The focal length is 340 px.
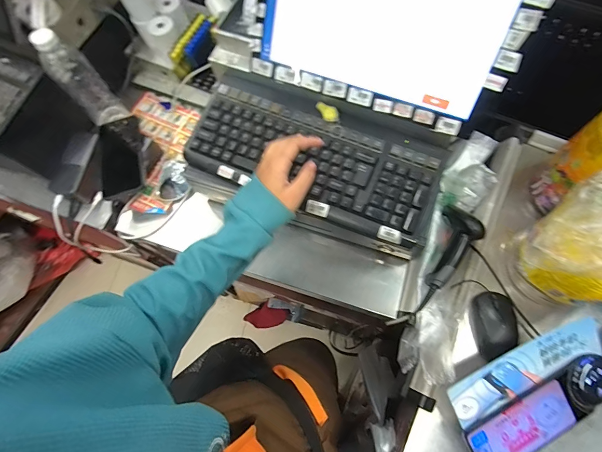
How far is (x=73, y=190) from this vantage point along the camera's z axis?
655mm

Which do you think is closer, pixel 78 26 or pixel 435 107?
pixel 435 107

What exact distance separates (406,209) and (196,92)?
0.517m

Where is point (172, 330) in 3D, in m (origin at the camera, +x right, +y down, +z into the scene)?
(-0.146, 0.120, 0.400)

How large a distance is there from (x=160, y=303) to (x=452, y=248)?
17.38 inches

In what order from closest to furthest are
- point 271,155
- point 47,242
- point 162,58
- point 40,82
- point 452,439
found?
point 271,155
point 452,439
point 40,82
point 162,58
point 47,242

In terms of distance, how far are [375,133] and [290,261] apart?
0.271 metres

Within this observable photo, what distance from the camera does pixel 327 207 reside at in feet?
1.656

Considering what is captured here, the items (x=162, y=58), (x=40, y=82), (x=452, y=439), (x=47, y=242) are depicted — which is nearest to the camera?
(x=452, y=439)

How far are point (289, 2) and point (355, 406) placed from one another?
2.671 ft

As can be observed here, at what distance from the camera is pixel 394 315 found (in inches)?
21.95

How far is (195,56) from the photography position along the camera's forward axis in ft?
2.268

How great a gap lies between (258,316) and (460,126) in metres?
1.004

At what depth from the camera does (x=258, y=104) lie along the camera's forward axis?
0.552 meters

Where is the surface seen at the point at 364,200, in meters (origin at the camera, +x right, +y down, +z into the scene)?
(0.094, -0.037, 0.494)

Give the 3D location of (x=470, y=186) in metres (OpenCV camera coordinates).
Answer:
(0.319, -0.074, 0.619)

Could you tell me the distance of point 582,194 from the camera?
1.277 feet

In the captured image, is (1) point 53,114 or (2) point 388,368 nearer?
(1) point 53,114

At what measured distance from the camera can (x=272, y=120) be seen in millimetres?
539

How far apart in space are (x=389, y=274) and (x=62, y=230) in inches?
24.77

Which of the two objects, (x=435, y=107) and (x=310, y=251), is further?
(x=310, y=251)

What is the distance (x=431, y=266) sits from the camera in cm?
55.2

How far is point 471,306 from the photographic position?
563 millimetres
